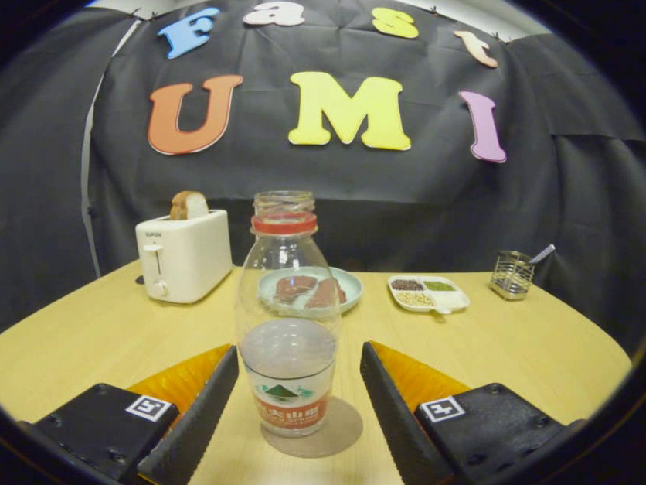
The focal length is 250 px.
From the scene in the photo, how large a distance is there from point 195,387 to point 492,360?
366 mm

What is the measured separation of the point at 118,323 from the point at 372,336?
0.412 meters

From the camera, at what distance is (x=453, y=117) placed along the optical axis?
0.636 metres

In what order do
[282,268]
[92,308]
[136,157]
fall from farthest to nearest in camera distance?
[136,157] > [92,308] > [282,268]

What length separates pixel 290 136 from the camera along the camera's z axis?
0.615 m

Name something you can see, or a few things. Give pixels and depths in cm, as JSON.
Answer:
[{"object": "round grey coaster", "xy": [339, 428], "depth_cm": 17.7}]

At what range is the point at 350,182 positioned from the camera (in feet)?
2.113

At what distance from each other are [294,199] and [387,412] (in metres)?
0.123

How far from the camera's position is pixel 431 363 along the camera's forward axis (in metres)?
0.273

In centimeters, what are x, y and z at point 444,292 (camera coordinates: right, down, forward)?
(25.1, 11.2, 46.8)

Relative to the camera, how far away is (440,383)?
92 mm

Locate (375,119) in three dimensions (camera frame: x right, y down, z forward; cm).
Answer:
(15.7, -39.9, 63.0)

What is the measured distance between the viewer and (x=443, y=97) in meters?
0.631

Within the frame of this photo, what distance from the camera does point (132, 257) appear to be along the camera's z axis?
654 mm

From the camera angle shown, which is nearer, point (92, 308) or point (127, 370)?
point (127, 370)

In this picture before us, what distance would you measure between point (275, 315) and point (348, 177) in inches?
23.01

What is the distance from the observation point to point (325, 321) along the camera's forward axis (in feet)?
0.401
